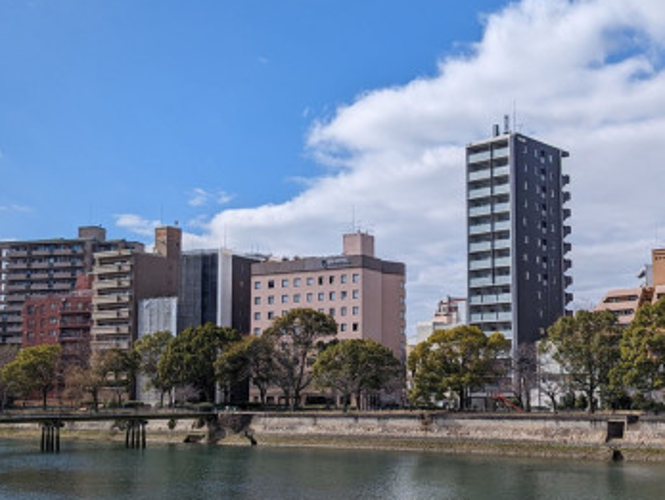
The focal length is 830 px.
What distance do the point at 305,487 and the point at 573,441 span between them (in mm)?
24828

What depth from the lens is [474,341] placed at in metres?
75.5

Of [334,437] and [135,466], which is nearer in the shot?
[135,466]

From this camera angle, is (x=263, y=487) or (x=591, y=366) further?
(x=591, y=366)

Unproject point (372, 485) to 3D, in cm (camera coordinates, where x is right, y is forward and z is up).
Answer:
(225, 4527, -1309)

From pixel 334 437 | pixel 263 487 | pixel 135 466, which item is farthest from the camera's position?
pixel 334 437

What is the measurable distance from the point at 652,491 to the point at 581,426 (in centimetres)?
2039

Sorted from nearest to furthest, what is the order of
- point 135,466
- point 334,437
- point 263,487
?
point 263,487, point 135,466, point 334,437

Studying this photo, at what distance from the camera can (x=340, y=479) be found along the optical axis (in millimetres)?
48318

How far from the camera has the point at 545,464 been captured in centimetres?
5561

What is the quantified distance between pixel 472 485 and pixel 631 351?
854 inches

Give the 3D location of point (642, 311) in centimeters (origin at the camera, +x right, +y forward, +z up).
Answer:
(2384, 6166, -472)

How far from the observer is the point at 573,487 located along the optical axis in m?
42.7

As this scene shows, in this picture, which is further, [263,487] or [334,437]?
[334,437]

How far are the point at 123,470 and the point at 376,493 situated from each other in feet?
75.9

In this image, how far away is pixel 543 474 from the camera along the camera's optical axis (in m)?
49.8

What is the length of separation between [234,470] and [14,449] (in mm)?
33181

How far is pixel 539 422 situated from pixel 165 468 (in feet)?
92.6

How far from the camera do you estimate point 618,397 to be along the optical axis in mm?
66580

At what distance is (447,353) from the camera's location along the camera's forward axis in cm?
7586

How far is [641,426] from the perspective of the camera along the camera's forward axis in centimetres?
5716

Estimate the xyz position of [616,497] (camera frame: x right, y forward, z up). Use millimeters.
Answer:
(13773, 38713, -12025)

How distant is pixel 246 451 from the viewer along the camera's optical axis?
238 feet
